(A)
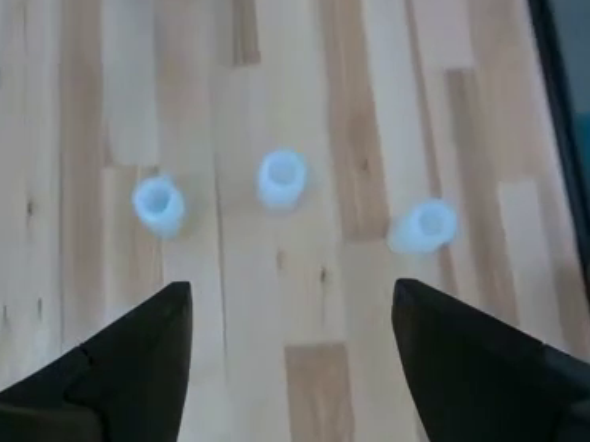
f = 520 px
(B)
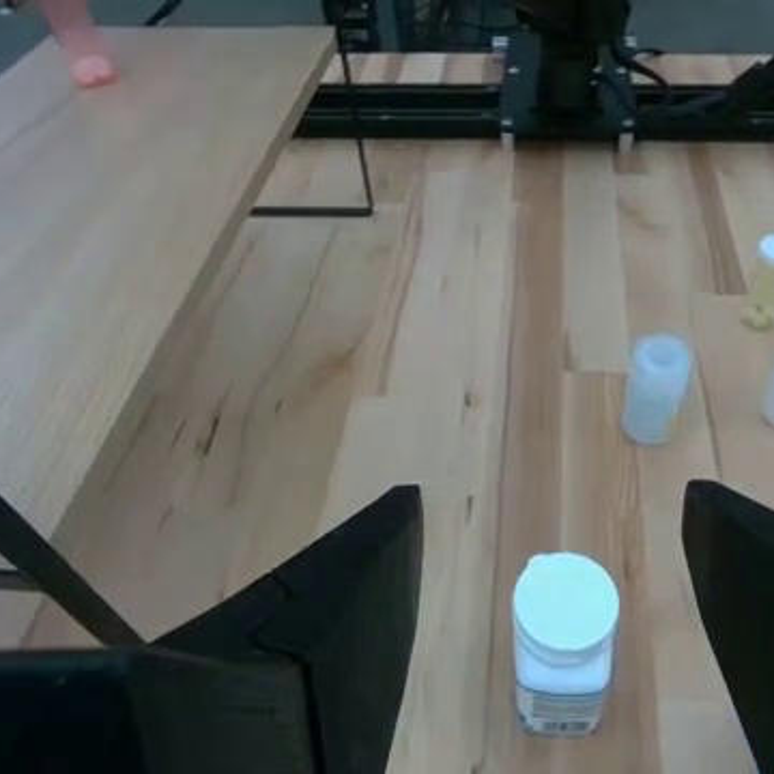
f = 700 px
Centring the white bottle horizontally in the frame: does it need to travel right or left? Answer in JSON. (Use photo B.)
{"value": "left"}
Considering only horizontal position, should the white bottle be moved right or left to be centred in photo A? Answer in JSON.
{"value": "right"}
